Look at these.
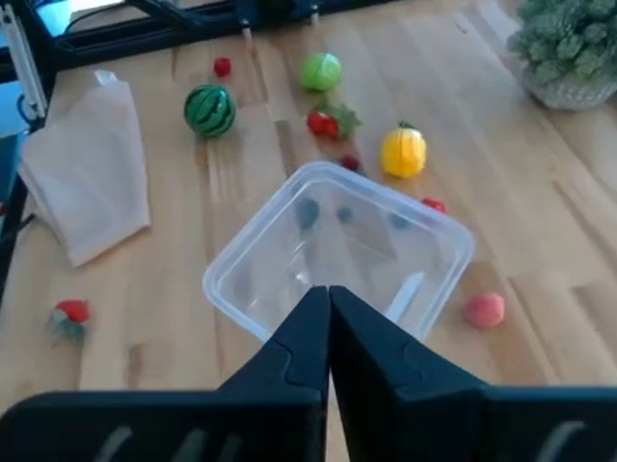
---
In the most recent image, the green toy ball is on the left.
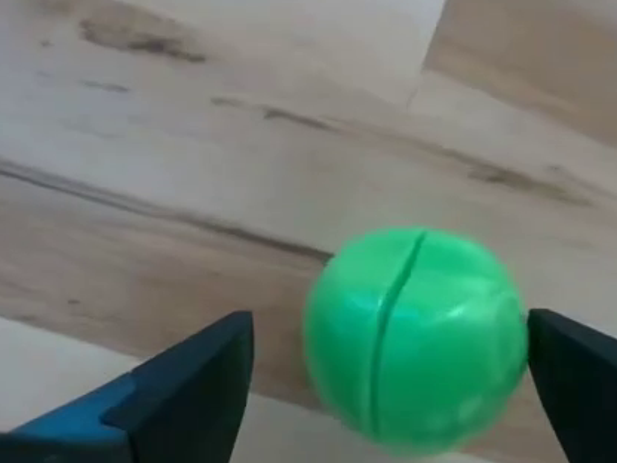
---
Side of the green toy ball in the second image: right.
